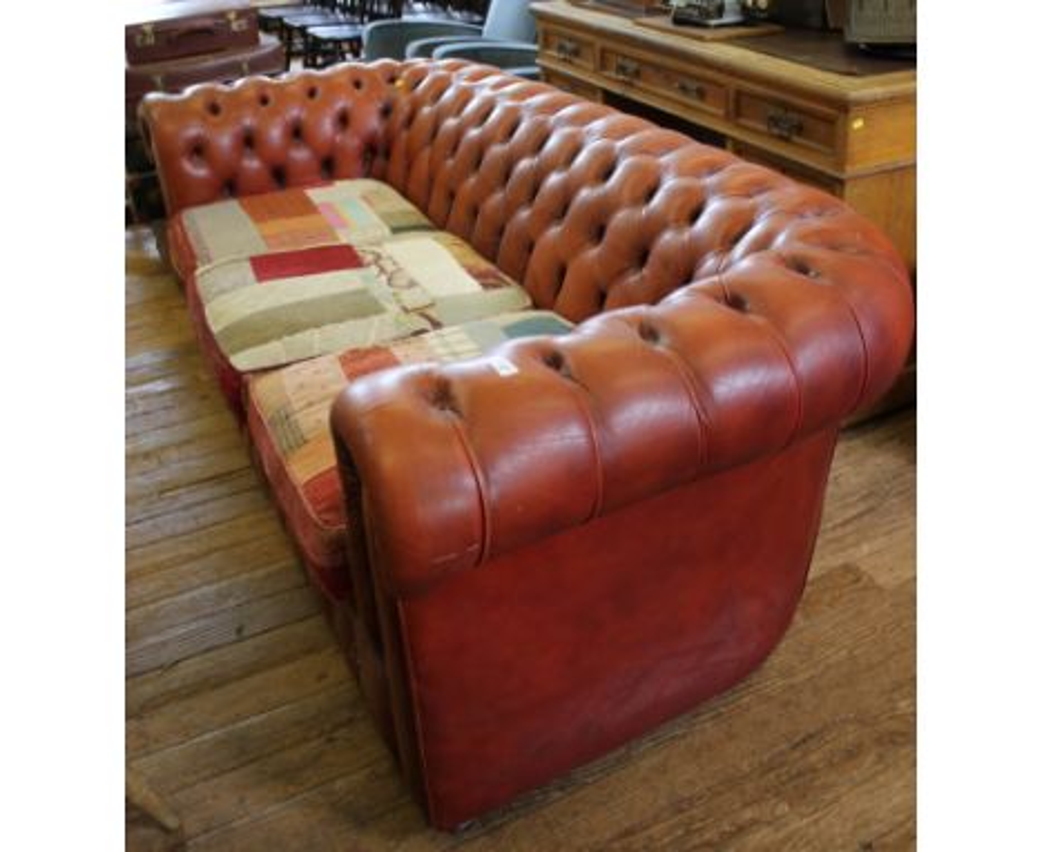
The image puts the sofa arm at <612, 409> at a depth of 1.9 meters.
The image puts the patchwork seat cushion at <322, 277> at a depth of 2.9 meters.
The image puts the brown leather suitcase at <201, 70> at a depth of 4.5 meters.
